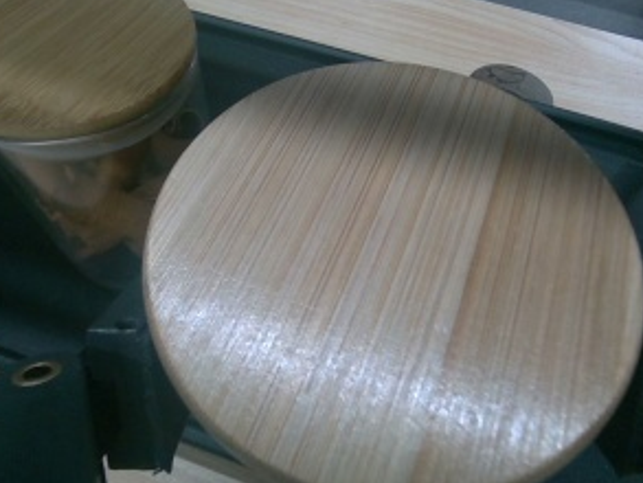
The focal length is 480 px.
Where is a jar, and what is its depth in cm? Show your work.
Position in the image: (55, 53)
Edge pixels: (3, 171), (187, 12)
Apparent span = sqrt((187 - 3)**2 + (171 - 12)**2) = 243 px
Real span ~ 6.6 cm
Distance = focal length * real span / apparent span = 480 * 6.6 / 243 = 13.0 cm
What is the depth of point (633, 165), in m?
0.233
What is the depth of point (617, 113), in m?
0.271
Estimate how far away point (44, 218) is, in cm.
15.2
